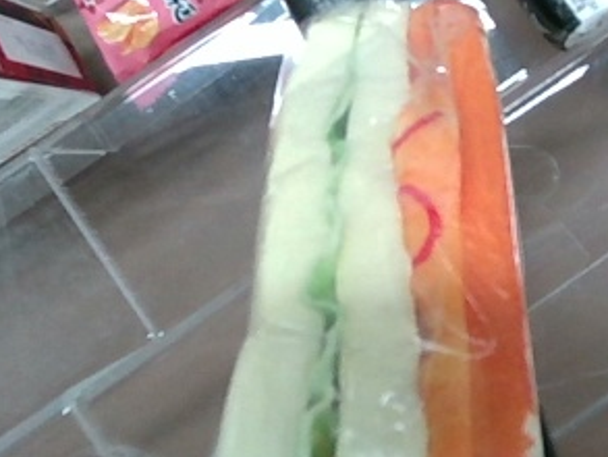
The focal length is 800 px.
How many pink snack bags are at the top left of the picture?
Just one
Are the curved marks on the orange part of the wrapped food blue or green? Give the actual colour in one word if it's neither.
Red
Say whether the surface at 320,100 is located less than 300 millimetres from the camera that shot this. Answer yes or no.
yes
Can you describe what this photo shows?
A plastic-wrapped sandwich with pale bread, a green filling and an orange section is seen close up over a brownish-grey surface with clear plastic dividers, with a few other packages near the top.
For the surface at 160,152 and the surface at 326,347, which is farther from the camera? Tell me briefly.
The surface at 160,152, by depth.
